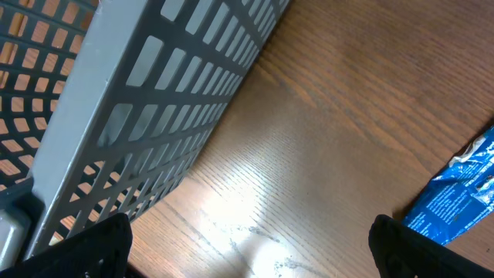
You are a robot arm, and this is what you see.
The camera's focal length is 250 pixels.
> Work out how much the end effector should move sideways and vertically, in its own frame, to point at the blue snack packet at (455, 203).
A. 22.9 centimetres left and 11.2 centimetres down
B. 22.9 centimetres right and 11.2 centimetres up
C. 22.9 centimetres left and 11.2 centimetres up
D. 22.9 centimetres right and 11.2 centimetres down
D
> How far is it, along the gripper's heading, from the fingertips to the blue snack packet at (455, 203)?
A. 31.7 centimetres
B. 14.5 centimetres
B
